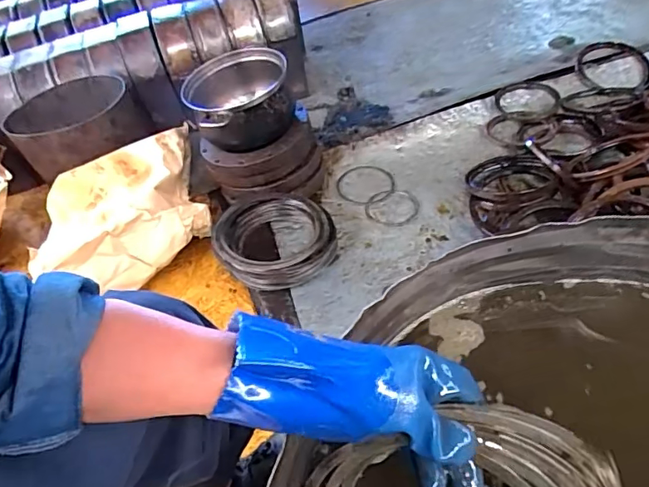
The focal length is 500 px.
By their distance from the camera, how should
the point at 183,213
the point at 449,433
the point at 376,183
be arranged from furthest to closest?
the point at 376,183
the point at 183,213
the point at 449,433

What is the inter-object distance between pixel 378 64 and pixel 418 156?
51.3 cm

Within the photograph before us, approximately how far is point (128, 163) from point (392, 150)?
23.05 inches

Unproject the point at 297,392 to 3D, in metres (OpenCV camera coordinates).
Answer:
(-0.018, 0.099, 0.332)

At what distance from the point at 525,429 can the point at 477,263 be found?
190mm

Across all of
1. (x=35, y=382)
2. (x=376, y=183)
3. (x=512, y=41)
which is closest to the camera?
(x=35, y=382)

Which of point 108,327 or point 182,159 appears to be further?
point 182,159

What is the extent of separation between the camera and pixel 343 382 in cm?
32.7

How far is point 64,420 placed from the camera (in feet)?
1.064

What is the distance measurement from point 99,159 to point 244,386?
853 mm

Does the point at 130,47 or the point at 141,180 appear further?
the point at 130,47

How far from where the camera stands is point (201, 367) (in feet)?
1.100

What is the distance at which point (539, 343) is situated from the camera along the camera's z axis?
0.533 metres

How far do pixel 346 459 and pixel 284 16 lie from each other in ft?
3.985

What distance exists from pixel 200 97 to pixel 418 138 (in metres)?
0.508

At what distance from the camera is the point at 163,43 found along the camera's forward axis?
1302mm

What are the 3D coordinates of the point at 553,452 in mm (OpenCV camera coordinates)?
(167, 152, 362)

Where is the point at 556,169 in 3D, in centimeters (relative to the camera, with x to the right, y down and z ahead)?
(45.8, -14.5, 98.6)

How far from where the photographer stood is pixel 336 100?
1.394 metres

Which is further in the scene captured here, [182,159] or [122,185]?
[182,159]

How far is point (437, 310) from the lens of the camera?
54.2cm

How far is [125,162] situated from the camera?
1.039 meters

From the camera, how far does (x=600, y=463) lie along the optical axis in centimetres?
35.7
